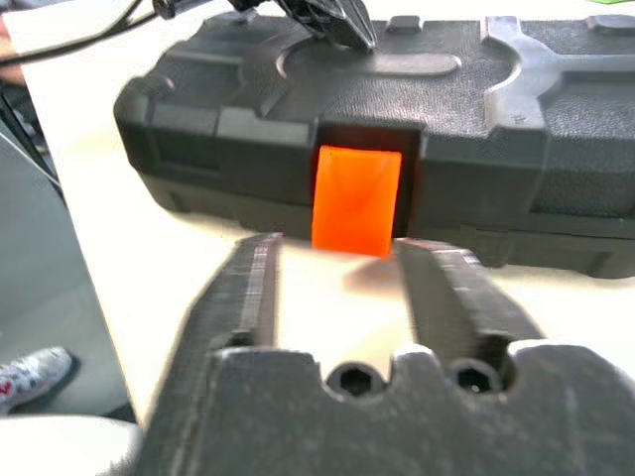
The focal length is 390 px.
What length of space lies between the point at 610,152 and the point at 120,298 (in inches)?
7.23

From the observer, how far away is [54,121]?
0.274 meters

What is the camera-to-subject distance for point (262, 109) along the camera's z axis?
0.474ft

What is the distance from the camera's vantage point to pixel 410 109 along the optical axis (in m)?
0.140

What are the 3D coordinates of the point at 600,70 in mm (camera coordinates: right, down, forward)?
(110, -63, 148)

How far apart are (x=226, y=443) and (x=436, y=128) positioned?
116mm

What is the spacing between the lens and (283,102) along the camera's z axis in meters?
0.149

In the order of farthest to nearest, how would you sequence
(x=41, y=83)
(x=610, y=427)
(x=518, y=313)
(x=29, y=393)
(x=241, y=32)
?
(x=29, y=393)
(x=41, y=83)
(x=241, y=32)
(x=518, y=313)
(x=610, y=427)

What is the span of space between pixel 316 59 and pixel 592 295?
0.490 ft

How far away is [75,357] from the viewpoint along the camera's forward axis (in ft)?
3.060

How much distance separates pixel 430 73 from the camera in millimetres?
161

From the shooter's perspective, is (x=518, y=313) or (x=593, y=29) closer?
(x=518, y=313)

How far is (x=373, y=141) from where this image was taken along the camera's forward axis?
137 millimetres

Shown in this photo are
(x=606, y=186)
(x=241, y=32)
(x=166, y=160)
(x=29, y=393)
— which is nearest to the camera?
(x=606, y=186)

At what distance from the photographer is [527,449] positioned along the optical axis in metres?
0.047

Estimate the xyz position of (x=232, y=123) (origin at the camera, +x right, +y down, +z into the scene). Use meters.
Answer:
(-0.029, -0.042, 0.144)

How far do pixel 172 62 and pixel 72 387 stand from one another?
3.115 ft

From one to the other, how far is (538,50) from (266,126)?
0.120m

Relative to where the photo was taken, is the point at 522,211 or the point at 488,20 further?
the point at 488,20

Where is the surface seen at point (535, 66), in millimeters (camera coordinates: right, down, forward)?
(88, -67, 154)

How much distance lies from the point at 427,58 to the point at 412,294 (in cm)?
11.9

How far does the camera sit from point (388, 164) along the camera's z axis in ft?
0.415

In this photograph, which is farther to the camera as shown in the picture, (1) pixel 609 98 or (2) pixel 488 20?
(2) pixel 488 20
